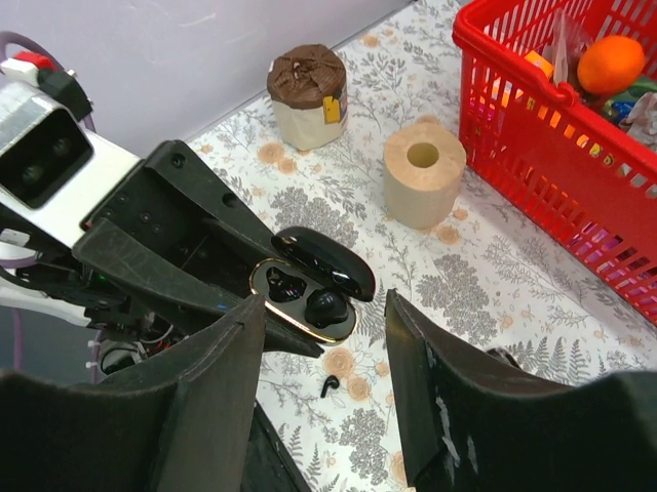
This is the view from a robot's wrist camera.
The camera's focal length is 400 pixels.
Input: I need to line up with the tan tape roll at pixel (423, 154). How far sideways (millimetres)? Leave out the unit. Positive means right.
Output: 124
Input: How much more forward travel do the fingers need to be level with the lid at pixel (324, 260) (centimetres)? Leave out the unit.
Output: 2.9
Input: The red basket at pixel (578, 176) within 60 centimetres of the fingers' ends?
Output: yes
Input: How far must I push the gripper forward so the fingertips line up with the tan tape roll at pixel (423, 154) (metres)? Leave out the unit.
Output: 0.358
